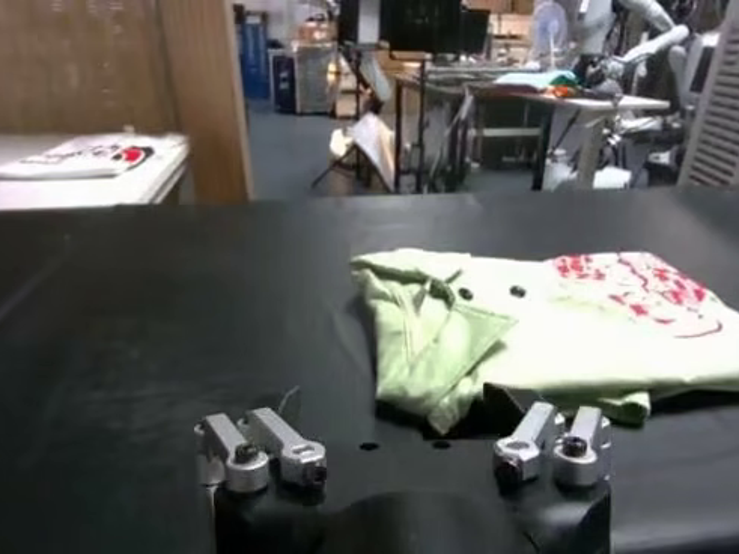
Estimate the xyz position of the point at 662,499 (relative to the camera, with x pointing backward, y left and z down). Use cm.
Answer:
(-26.5, -16.1, 12.1)

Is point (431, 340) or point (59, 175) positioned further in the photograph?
point (59, 175)

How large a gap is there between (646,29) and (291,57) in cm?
470.4

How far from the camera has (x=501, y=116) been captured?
4061 mm

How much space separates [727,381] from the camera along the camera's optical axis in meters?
0.331

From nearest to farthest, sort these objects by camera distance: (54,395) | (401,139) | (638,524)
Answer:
(638,524), (54,395), (401,139)

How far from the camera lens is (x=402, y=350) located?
35.0 centimetres

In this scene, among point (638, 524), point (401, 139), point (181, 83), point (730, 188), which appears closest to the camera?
point (638, 524)

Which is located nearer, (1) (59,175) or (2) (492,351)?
(2) (492,351)

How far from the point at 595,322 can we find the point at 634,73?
2941mm

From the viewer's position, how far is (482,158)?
4174 mm

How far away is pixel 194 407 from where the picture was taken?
32.8 centimetres

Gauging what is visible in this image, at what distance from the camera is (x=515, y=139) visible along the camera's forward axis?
13.538 ft

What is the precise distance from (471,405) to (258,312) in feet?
0.691

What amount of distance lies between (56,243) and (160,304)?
22.4 centimetres

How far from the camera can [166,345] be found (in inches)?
15.47

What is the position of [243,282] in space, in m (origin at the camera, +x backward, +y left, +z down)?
(-0.492, 0.125, 0.005)

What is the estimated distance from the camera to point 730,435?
307mm

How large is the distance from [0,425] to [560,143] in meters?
3.883

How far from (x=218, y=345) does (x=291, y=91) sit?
6708mm

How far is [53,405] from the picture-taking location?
32.8cm

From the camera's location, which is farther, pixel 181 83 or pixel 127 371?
pixel 181 83

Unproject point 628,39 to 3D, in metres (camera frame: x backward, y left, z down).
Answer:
(-2.789, -1.482, -1.353)
